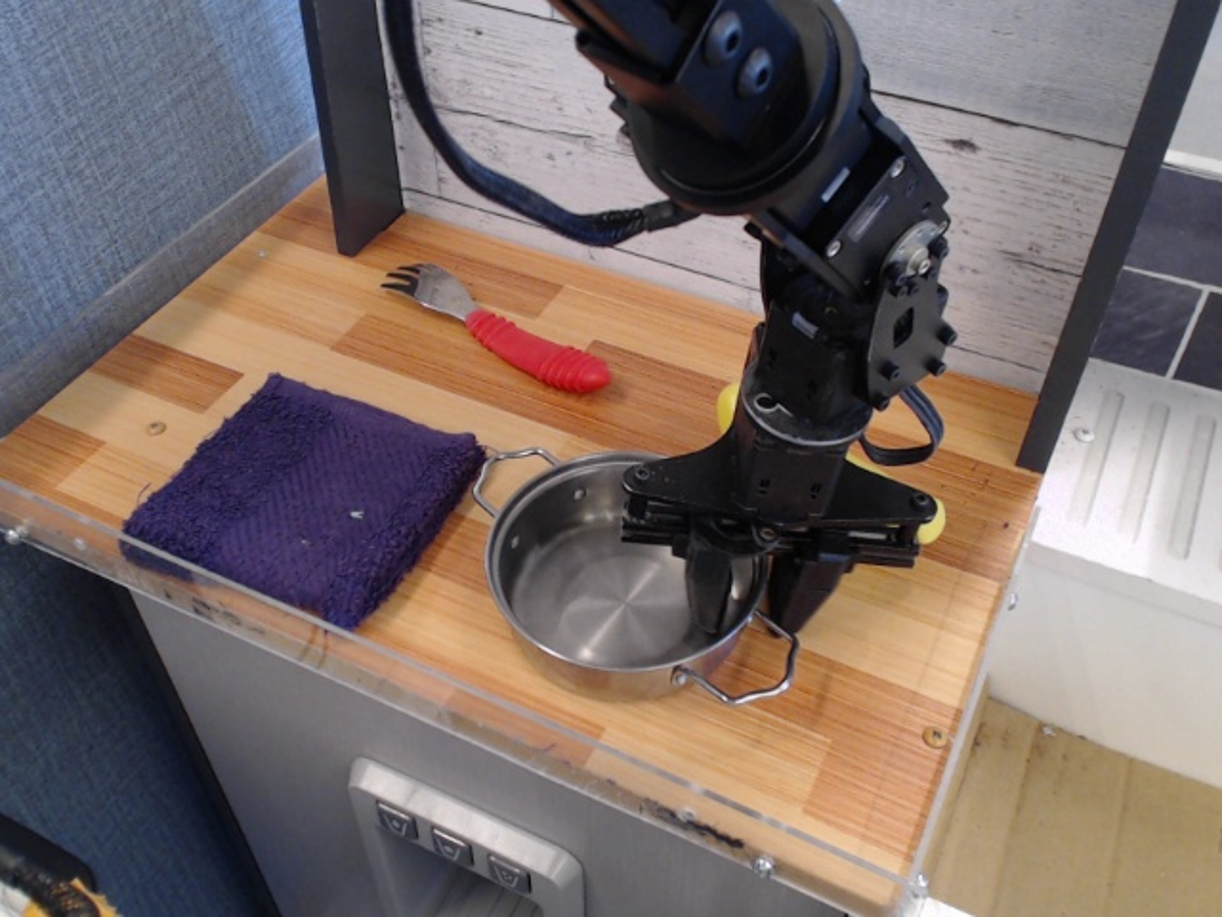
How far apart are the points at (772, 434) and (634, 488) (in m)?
0.058
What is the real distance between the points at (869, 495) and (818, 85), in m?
0.189
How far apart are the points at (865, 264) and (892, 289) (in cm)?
1.4
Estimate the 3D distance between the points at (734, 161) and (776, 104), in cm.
1.3
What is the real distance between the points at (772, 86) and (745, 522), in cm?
20.2
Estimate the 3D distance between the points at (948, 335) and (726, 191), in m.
0.127
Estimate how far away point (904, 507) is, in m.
0.383
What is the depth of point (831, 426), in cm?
34.1
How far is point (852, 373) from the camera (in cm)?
32.6
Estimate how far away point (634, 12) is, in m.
0.186
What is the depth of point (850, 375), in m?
0.326
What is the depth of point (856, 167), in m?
0.262
